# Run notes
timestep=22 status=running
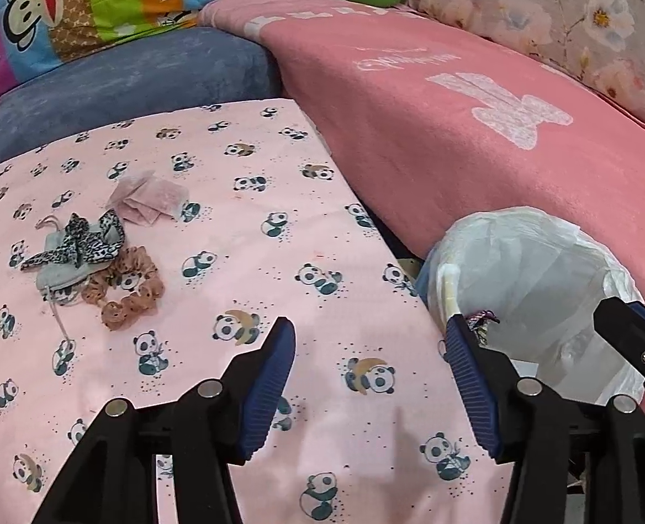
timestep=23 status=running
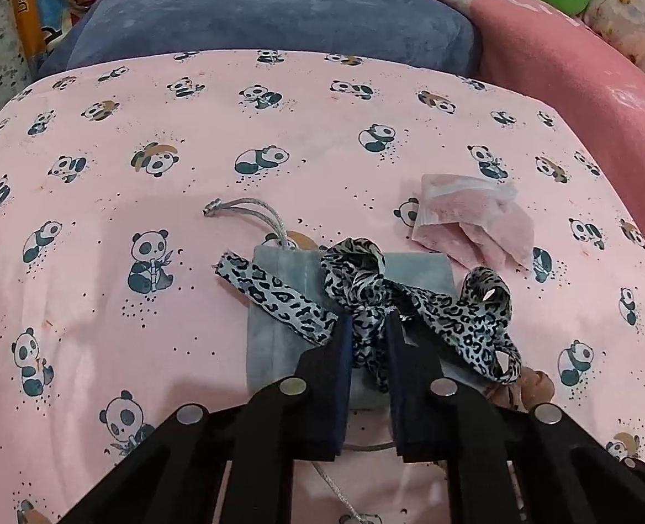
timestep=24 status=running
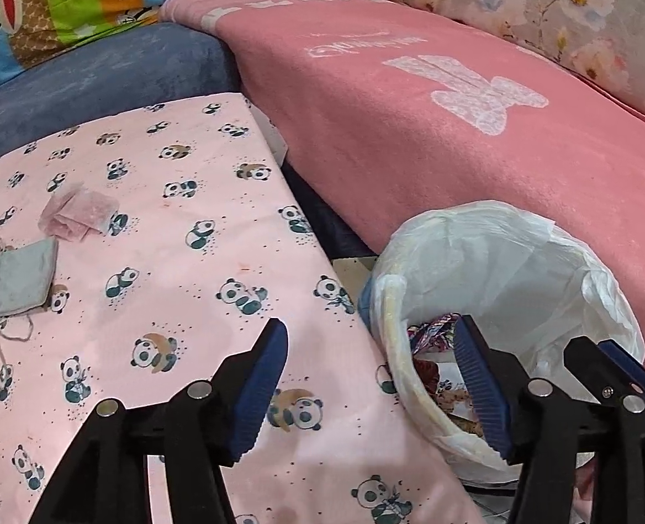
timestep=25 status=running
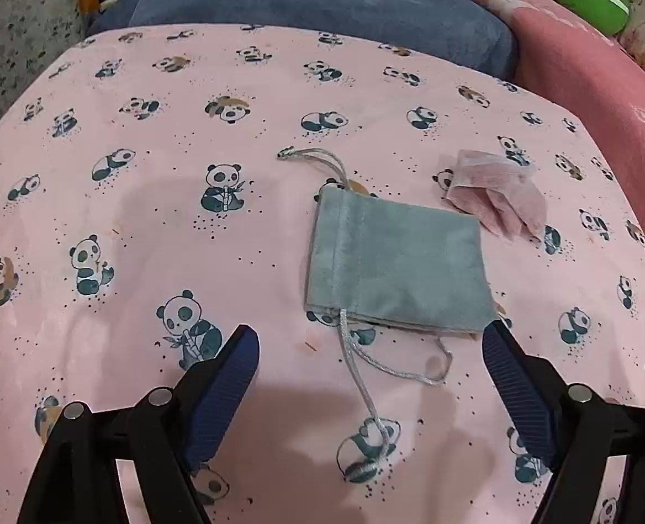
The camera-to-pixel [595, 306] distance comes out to 0.18 metres.
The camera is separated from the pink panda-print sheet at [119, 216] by 0.17 metres.
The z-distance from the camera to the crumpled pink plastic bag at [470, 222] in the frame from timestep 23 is 0.16 metres.
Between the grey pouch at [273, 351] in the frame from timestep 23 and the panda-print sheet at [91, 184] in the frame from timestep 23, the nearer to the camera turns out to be the grey pouch.
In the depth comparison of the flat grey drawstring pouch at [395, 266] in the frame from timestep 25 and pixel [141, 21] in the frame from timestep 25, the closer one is the flat grey drawstring pouch at [395, 266] in the frame from timestep 25.
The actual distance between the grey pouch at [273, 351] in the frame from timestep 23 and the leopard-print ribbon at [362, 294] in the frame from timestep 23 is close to 0.04 metres.
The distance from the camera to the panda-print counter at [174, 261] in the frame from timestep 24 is 0.25 metres.
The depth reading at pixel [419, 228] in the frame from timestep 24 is 0.27 metres.
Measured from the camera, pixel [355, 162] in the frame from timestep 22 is 0.59 metres away.
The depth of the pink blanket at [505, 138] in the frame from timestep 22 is 0.38 metres.
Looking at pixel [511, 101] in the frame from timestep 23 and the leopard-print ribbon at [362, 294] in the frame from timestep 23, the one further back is pixel [511, 101] in the frame from timestep 23.
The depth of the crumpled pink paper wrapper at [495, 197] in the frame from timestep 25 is 0.18 metres.
